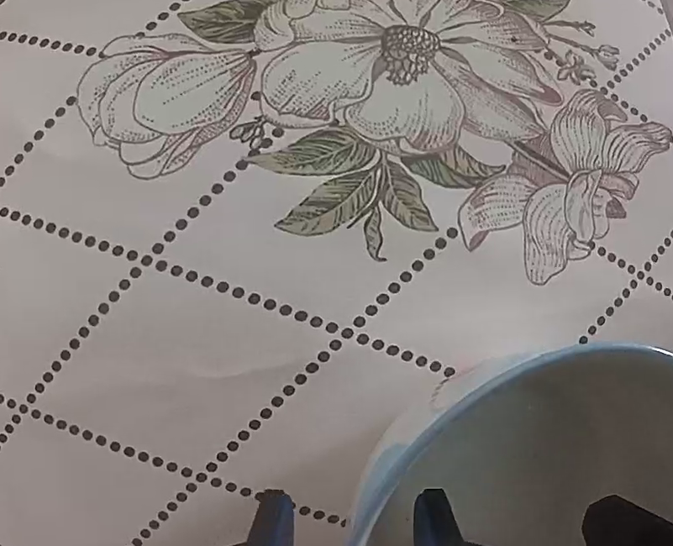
Q: How far back from the lens is the surface at x=507, y=346? Roughly is fine.
A: around 6 inches
Q: how far away is the surface at x=446, y=485 from the camera in this shot
Roughly is fine.
A: around 6 inches
Q: Guess how far the surface at x=628, y=12 is from the lens. Roughly is fine.
A: around 6 inches
Q: Estimate the camera's range to the surface at x=60, y=72. Roughly is fine.
A: around 6 inches
Q: What's the range from the camera to the surface at x=308, y=318? Roughly is fine.
A: around 6 inches
Q: Let me know the depth of the surface at x=325, y=238. Roughly is fine.
A: around 6 inches
